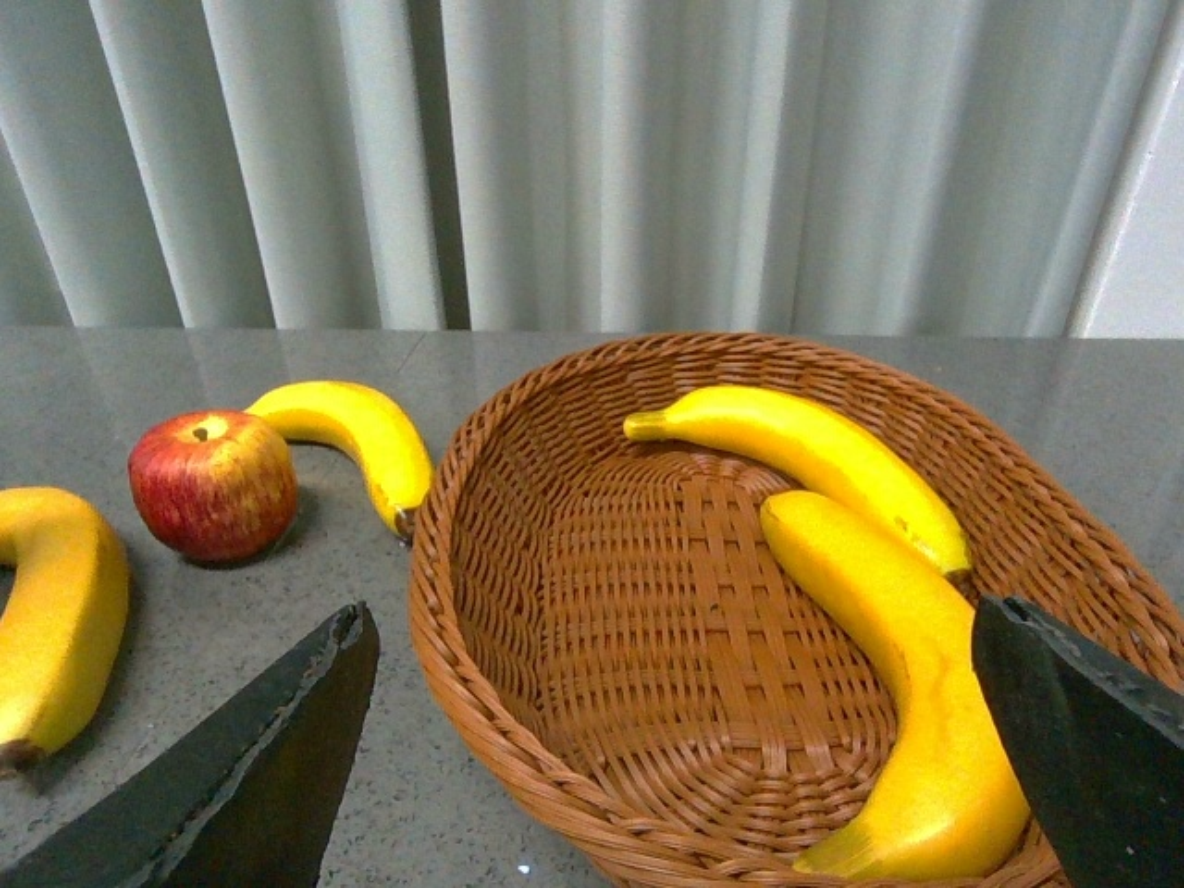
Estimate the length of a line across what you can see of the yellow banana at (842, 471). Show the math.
Physical size ~ 16.0 cm
Opposite edges: (675, 400), (957, 520)
Size in the image = sqrt((957 - 675)**2 + (520 - 400)**2) = 306 px
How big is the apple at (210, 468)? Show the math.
Physical size ~ 7.5 cm
Opposite edges: (201, 410), (226, 562)
Size in the image = sqrt((226 - 201)**2 + (562 - 410)**2) = 154 px
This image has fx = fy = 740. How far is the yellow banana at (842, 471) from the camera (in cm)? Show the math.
Distance from the camera = focal length * physical size / size in the image = 740 * 16.0 / 306 = 38.7 cm
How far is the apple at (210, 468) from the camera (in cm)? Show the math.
Distance from the camera = focal length * physical size / size in the image = 740 * 7.5 / 154 = 36.0 cm
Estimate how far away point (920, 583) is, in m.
0.277
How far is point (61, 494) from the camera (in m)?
0.353
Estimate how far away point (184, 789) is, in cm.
6.6
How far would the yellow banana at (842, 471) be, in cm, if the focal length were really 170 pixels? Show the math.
Distance from the camera = focal length * physical size / size in the image = 170 * 16.0 / 306 = 8.9 cm
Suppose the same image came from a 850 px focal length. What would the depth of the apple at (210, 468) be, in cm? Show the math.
Distance from the camera = focal length * physical size / size in the image = 850 * 7.5 / 154 = 41.4 cm
